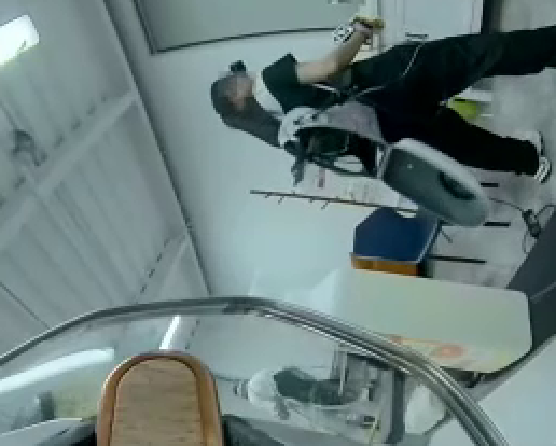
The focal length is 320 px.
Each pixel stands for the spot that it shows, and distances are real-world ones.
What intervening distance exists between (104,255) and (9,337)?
120.9cm

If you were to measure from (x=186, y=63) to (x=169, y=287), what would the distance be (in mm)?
2668

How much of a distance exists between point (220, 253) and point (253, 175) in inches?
53.72

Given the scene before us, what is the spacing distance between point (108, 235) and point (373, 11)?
8.877 ft

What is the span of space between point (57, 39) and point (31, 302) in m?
2.073

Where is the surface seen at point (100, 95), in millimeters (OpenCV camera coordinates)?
(-1505, -1196, 2536)

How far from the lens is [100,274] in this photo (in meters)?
2.654

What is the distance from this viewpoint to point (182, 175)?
360.1 centimetres

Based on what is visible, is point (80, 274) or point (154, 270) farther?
point (154, 270)

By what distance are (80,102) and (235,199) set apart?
1.930 meters

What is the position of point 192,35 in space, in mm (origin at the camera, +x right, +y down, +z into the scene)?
(-642, -1651, 2612)

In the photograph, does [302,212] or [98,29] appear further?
[302,212]

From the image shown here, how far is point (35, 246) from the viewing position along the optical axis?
1.887 metres

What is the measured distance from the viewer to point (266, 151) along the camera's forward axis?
10.585 feet

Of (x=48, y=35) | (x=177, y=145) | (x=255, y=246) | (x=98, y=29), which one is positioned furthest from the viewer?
(x=255, y=246)

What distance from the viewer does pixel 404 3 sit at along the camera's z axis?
173.8 centimetres

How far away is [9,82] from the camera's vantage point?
1.595 meters

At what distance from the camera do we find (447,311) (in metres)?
0.332

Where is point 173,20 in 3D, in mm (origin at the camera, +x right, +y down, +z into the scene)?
(-788, -1786, 2530)

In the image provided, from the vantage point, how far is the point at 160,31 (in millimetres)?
2594

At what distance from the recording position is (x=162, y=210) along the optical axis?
3.776 m

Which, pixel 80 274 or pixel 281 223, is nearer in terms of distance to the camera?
pixel 80 274

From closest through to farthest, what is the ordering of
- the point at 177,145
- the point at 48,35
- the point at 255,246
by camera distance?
the point at 48,35 → the point at 177,145 → the point at 255,246
